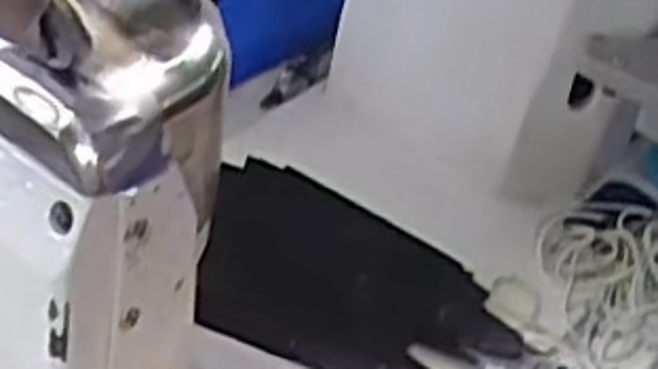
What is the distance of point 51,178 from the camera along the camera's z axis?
0.979ft

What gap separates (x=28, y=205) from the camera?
0.995 feet

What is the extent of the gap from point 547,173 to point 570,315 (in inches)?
3.47

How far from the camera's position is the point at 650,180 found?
56.9cm

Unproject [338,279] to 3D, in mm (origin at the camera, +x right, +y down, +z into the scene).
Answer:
(4, 39, 486)

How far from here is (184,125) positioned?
30.7cm

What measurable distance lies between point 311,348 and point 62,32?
213 mm

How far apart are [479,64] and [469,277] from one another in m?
0.166

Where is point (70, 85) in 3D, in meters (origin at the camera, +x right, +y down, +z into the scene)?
(-0.064, -0.024, 0.292)

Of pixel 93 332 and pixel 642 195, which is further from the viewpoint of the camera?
pixel 642 195

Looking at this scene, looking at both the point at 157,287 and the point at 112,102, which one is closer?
the point at 112,102

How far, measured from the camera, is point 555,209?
0.559 meters

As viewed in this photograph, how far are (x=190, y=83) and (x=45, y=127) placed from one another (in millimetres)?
38

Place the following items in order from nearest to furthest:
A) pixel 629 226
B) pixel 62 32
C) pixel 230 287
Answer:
1. pixel 62 32
2. pixel 230 287
3. pixel 629 226

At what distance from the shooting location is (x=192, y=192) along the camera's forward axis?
1.068 ft

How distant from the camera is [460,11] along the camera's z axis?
578 millimetres

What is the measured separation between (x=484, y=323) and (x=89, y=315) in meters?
0.214

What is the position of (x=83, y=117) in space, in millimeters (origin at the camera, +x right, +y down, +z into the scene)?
(-61, -17, 294)

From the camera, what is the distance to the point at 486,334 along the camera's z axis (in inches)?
19.01

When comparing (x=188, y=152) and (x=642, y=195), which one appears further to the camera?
(x=642, y=195)

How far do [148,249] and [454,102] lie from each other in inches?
15.36

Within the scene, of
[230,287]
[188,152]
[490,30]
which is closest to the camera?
[188,152]

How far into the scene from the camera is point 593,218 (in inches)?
21.50
